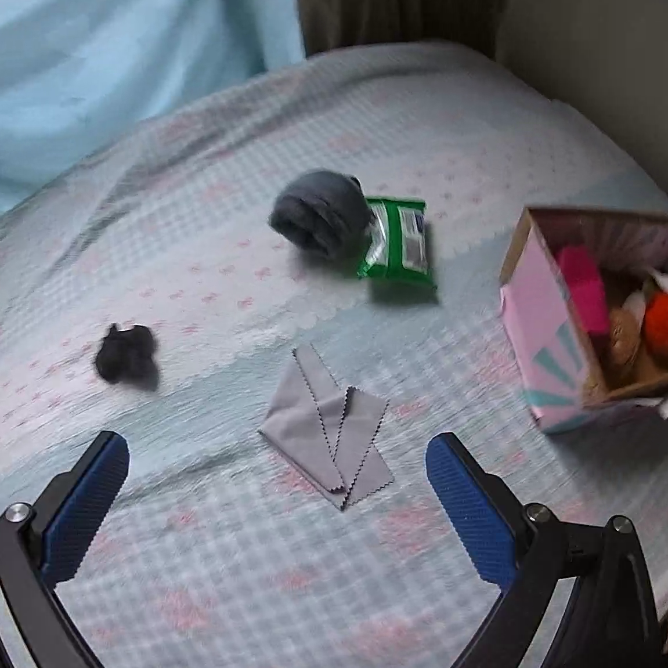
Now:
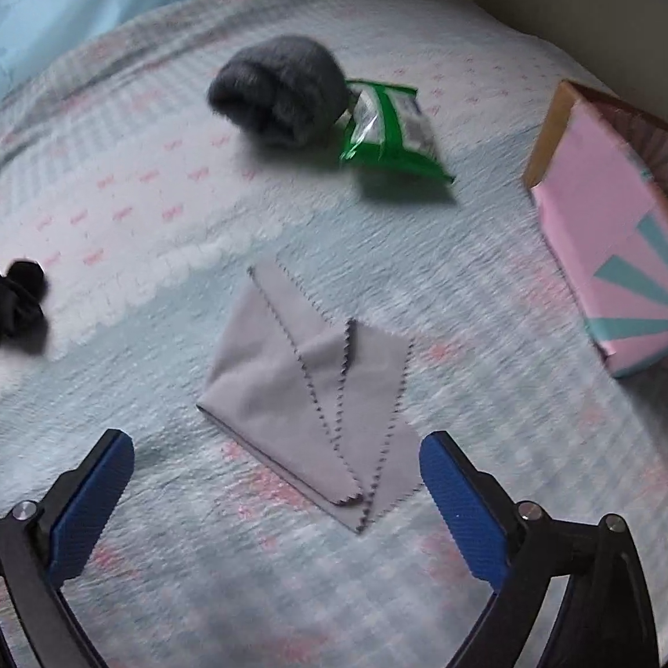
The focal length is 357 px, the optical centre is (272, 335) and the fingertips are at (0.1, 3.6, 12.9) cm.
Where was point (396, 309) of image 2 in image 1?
[381, 380]
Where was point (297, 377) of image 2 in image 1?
[315, 419]
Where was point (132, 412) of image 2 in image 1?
[218, 431]
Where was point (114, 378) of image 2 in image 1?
[207, 410]
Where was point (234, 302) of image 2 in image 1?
[283, 371]
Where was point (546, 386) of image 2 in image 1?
[480, 436]
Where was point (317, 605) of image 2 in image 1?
[313, 550]
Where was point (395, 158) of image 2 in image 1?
[395, 275]
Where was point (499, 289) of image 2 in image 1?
[457, 368]
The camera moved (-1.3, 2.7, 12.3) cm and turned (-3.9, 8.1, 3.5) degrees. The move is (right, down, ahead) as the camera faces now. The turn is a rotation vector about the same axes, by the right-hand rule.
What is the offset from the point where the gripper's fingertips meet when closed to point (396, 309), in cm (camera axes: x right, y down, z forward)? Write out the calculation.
Match in image 1: (381, 380)
Lens distortion: small
Corrected for the turn = (381, 380) rotated by (3.9, -8.1, -3.5) degrees = (329, 349)
Disparity in x = 329 − 396 = -67 px
Pixels from centre = 329 − 272 = 57 px
Depth = (focal length × move right − pixels from centre × move ahead) / disparity = (357 × (-1.3) − 57 × 12.3) / (-67) = (-464.1 − 701.1) / (-67) = -1165.2 / (-67) = 17.4 cm
Right of the camera ≈ 6.3 cm
Down from the camera ≈ -1.3 cm
Offset = (right, down, depth) − fingertips = (6.3, -1.3, 17.4) − (0.1, 3.6, 12.9) = (6.2, -4.9, 4.5) cm
If I closed now, would that point be between the fingertips? no
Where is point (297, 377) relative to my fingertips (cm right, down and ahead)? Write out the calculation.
Match in image 1: (315, 419)
Lens distortion: too large to triangulate
Depth by eye ≈ 16.6 cm
Right of the camera = (x − centre x) × depth / focal length = (297 − 272) × 16.6 / 357 = 1.2 cm
Down from the camera = (y − centre y) × depth / focal length = (377 − 335) × 16.6 / 357 = 2.0 cm
Offset = (right, down, depth) − fingertips = (1.2, 2.0, 16.6) − (0.1, 3.6, 12.9) = (1.1, -1.6, 3.7) cm
If I closed now, would that point be between the fingertips? no
